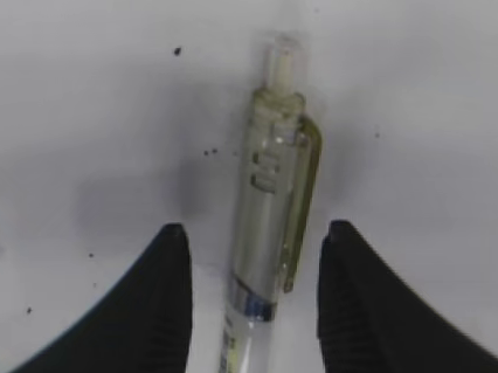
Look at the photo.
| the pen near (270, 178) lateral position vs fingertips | right by 0.4 centimetres |
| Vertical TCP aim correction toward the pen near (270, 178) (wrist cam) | up |
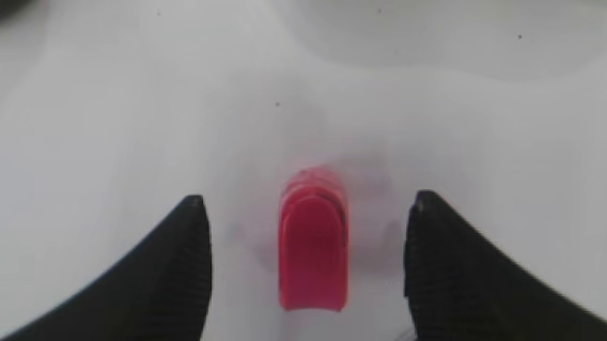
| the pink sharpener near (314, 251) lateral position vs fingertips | right by 0.3 centimetres |
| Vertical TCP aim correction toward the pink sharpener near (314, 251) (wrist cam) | down |
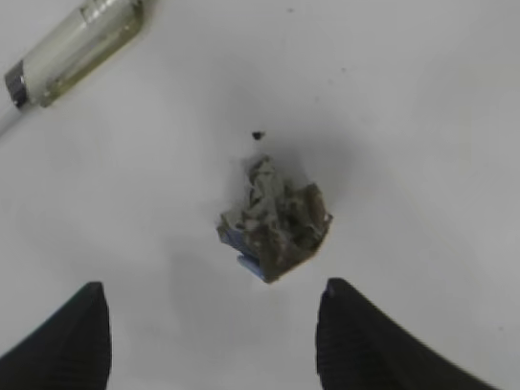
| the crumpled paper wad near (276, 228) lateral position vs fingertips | right by 2.0 centimetres |
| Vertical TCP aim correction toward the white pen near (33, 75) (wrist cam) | up |
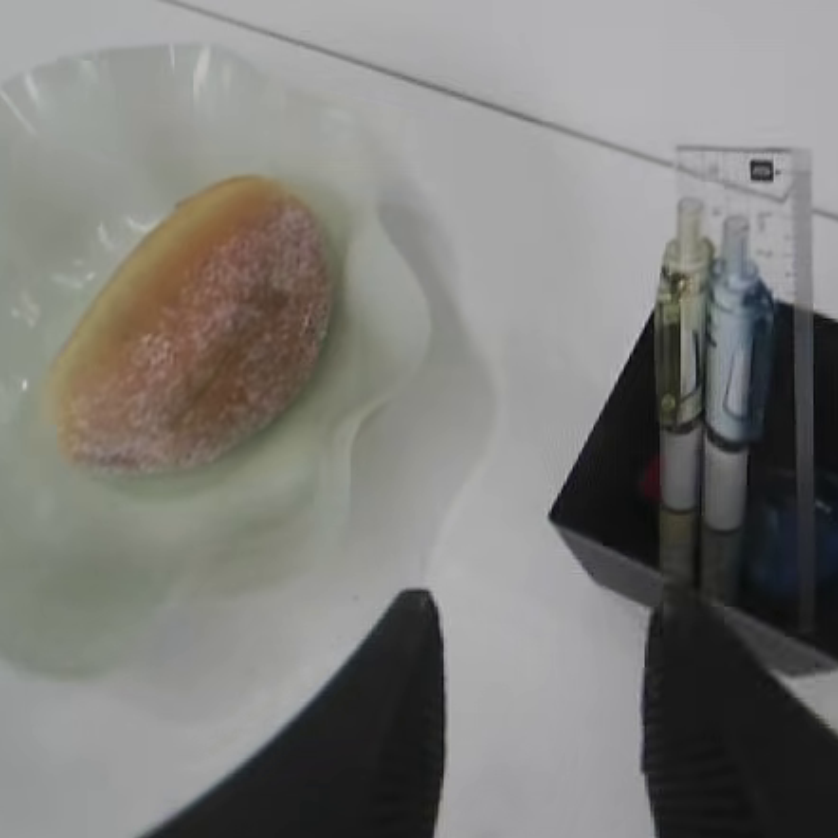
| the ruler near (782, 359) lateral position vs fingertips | right by 6.2 centimetres |
